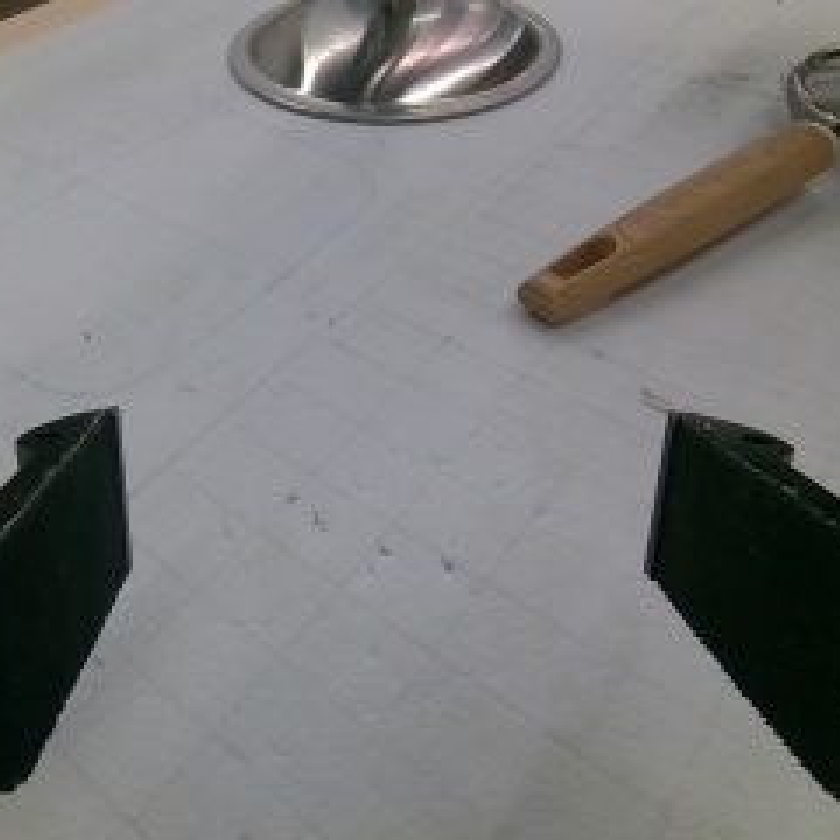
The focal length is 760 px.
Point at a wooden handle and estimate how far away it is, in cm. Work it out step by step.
Pixel: (715, 201)
Edges: (664, 194), (695, 249)
Size in the image = √((695 - 664)² + (249 - 194)²) = 63 px
Physical size ≈ 1.9 cm
Depth = focal length × physical size / size in the image = 760 × 1.9 / 63 = 22.9 cm
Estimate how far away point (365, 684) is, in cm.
14.9
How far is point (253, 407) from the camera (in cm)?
20.1
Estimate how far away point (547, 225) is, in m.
0.252
